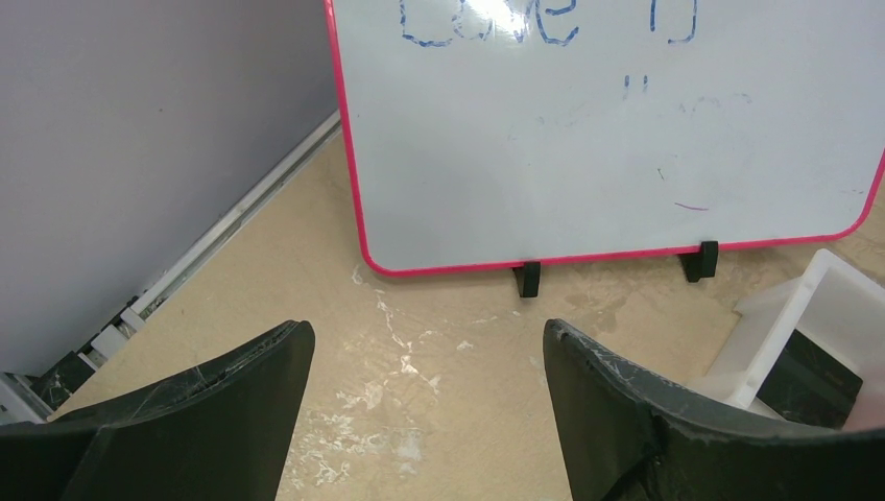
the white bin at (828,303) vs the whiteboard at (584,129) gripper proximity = the whiteboard
